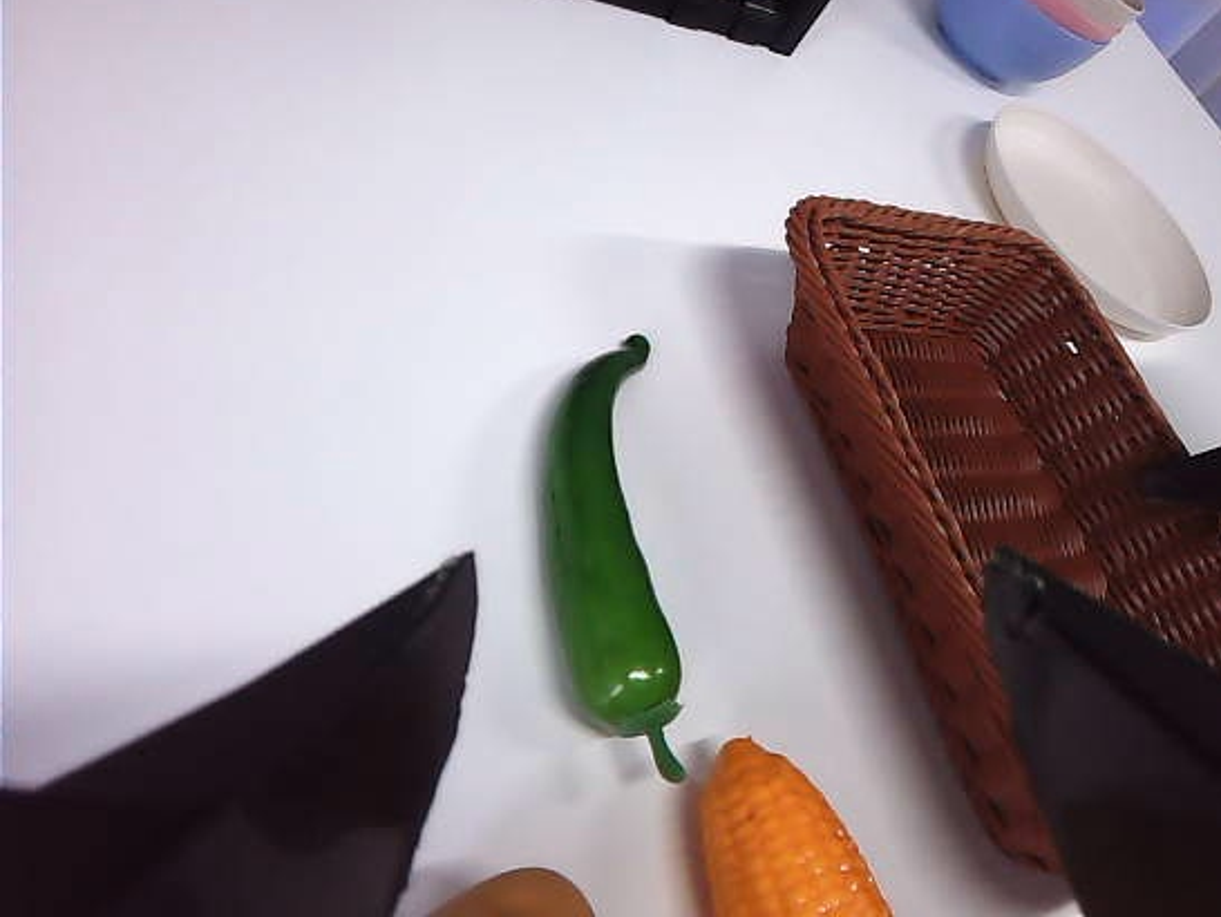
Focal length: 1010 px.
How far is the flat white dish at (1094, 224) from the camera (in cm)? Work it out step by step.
Physical span ≈ 19.6 cm
Edges: (990, 123), (1201, 323)
Span in pixels = √((1201 − 990)² + (323 − 123)²) = 291 px
Distance = focal length × physical span / span in pixels = 1010 × 19.6 / 291 = 68.0 cm
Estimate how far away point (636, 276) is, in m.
0.442
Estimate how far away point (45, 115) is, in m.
0.333
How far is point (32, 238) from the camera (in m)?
0.307
